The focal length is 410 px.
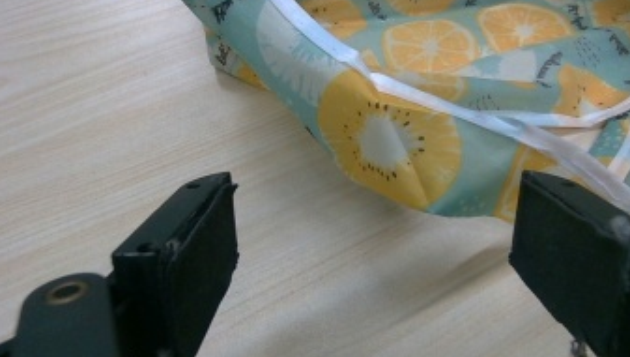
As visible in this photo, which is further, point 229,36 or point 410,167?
point 229,36

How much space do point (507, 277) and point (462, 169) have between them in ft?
0.17

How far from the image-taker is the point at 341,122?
0.13 metres

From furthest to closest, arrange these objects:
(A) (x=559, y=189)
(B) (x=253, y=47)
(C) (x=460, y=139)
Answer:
(B) (x=253, y=47)
(C) (x=460, y=139)
(A) (x=559, y=189)

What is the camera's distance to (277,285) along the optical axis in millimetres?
146

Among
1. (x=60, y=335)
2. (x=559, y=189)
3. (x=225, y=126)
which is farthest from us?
(x=225, y=126)

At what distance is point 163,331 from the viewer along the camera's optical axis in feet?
0.22

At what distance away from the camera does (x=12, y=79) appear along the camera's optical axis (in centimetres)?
21.2

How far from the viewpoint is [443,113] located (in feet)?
0.38

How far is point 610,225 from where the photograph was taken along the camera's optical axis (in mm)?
68

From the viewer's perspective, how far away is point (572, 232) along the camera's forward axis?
0.246 ft

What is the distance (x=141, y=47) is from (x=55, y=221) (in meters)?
0.10

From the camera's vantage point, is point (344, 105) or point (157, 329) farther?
point (344, 105)

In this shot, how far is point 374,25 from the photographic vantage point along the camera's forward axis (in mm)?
210

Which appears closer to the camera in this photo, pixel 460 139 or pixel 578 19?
pixel 460 139

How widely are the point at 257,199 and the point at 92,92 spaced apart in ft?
0.35

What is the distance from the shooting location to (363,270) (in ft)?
0.48

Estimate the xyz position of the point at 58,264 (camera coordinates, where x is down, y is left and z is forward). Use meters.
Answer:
(0.031, 0.094, 0.156)

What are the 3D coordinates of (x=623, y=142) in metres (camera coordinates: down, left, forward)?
(-0.014, -0.126, 0.156)

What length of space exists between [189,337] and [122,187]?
0.12 m

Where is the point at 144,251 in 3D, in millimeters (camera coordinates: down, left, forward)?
(12, 27, 68)

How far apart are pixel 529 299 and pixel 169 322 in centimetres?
12.3

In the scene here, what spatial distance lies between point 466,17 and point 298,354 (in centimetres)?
18.6
